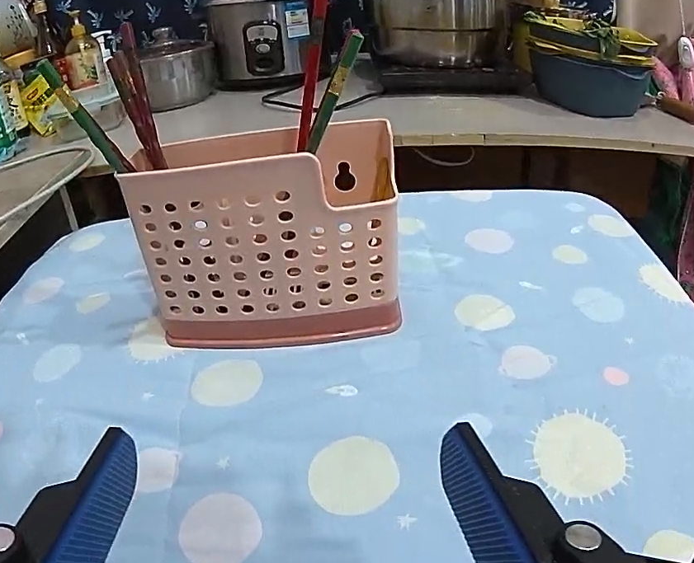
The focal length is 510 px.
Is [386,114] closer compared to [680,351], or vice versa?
[680,351]

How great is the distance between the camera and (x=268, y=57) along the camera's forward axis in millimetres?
886

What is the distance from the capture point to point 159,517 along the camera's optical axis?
259 millimetres

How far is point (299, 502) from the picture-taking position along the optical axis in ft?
0.876

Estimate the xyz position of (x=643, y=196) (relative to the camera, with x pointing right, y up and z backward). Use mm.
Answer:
(567, 165, -849)

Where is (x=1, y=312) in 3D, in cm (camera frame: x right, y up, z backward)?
(-35.4, -2.9, -43.9)

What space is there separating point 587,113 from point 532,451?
2.253ft

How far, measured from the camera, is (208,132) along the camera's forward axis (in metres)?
0.745

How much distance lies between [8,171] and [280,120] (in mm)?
428

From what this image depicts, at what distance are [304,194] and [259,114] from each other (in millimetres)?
544

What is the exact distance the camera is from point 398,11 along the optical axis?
795mm

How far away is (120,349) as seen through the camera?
0.385 meters

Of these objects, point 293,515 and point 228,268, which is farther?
point 228,268

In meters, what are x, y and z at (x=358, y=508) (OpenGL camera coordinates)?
(0.009, -0.124, -0.263)

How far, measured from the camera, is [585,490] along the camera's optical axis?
0.257 metres

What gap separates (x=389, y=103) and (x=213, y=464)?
2.227 ft

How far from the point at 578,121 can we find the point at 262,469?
71.9 cm

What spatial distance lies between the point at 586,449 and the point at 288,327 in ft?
0.743

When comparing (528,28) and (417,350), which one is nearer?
(417,350)

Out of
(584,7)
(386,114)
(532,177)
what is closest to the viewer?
(386,114)

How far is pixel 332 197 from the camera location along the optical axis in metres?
0.385

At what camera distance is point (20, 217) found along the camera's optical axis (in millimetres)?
497

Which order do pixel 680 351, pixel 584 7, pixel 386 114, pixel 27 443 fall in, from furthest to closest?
pixel 584 7, pixel 386 114, pixel 680 351, pixel 27 443
